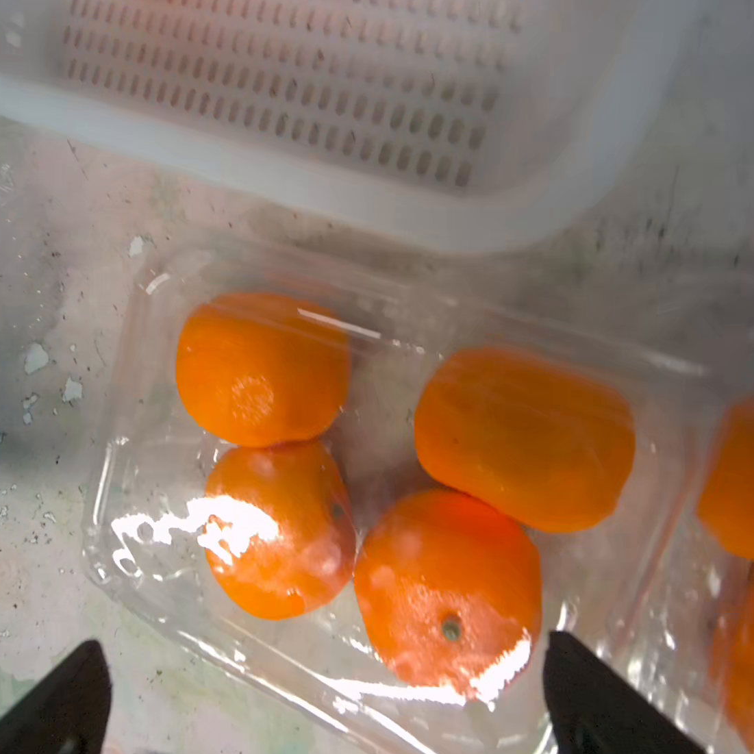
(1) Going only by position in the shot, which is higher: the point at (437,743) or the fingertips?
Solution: the fingertips
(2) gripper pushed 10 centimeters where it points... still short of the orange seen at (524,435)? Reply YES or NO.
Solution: NO
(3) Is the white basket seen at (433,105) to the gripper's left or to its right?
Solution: right
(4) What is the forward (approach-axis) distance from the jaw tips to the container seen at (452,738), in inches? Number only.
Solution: 3
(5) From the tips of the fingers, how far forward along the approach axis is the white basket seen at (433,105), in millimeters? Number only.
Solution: 195
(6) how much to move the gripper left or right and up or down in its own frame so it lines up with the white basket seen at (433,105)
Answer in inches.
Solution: right by 2, then up by 4
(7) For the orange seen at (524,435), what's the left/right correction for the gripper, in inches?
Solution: right by 3
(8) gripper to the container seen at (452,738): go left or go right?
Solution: right
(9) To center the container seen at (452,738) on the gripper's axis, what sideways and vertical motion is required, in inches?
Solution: right by 3, then down by 6
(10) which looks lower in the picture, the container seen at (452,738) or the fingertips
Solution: the container seen at (452,738)
